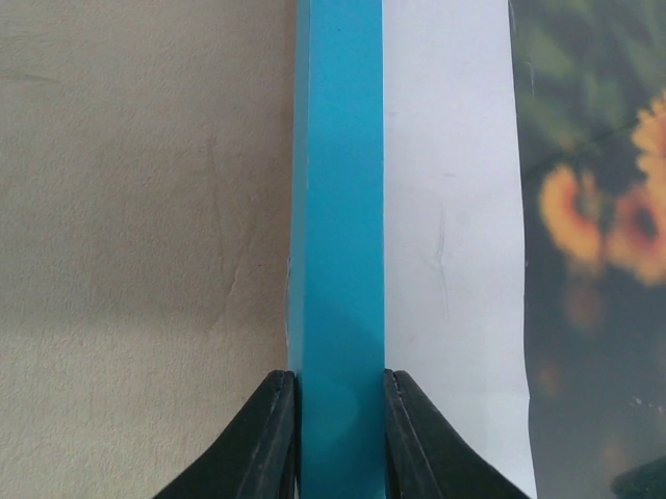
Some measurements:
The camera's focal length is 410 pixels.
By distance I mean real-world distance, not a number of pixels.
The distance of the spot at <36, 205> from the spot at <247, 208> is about 3.0 inches.
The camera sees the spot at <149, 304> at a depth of 5.9 inches.
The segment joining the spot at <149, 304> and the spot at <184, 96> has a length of 3.2 inches.
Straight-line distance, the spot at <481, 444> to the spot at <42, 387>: 6.3 inches.
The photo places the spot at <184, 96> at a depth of 6.3 inches.
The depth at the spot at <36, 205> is 5.8 inches.
